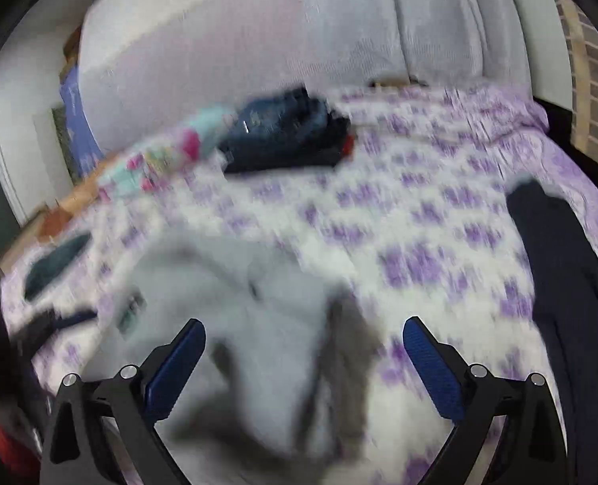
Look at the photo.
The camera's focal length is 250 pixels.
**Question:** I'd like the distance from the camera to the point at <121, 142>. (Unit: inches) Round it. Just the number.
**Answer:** 36

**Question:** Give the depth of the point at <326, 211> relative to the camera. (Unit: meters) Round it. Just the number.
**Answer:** 0.33

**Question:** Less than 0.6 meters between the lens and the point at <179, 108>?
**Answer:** No.

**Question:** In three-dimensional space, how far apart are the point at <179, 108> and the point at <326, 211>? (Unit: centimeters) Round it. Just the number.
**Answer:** 87

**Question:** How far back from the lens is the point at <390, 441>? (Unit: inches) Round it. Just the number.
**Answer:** 4

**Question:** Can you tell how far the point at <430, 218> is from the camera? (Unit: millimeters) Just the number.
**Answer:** 272

